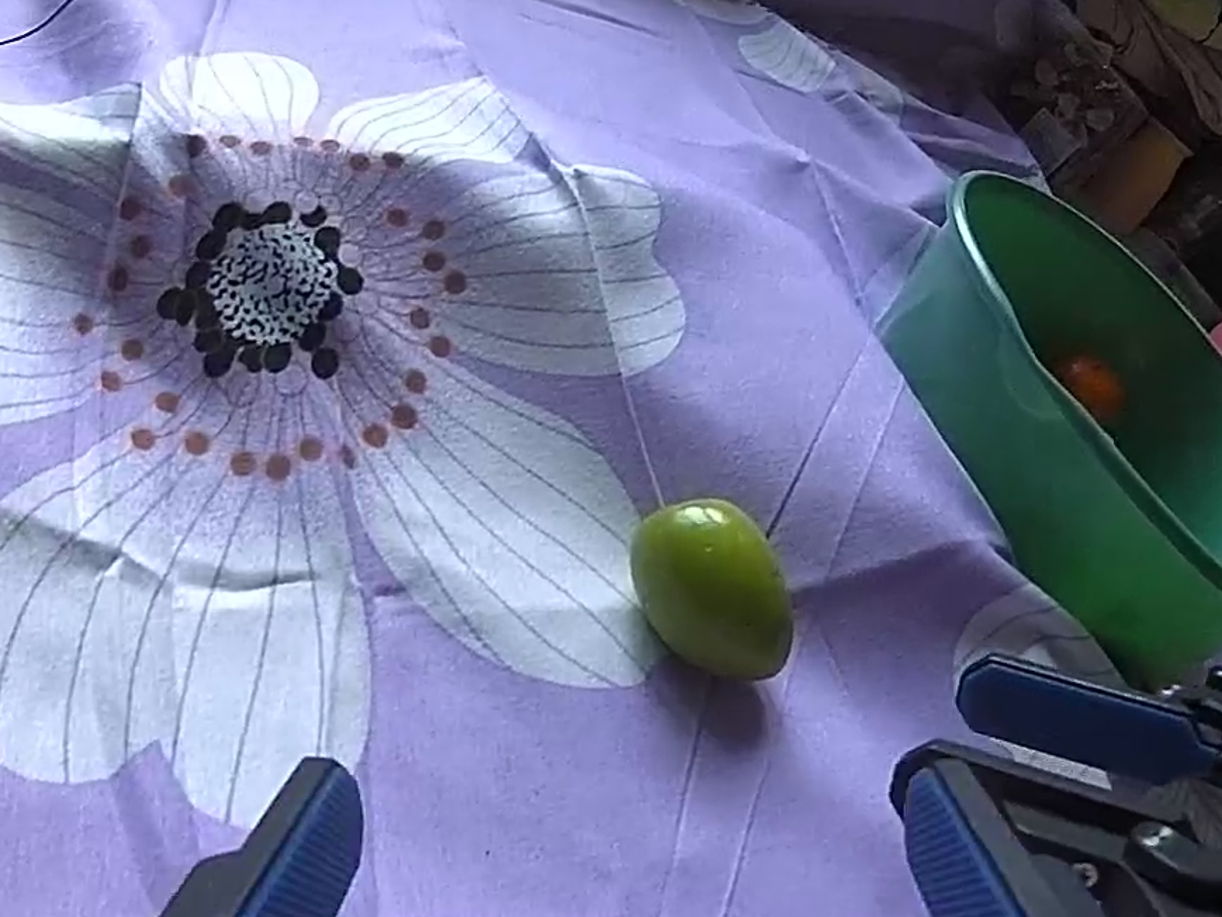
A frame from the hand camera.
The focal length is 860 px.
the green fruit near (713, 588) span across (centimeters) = 3.3
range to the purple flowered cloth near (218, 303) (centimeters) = 18.2
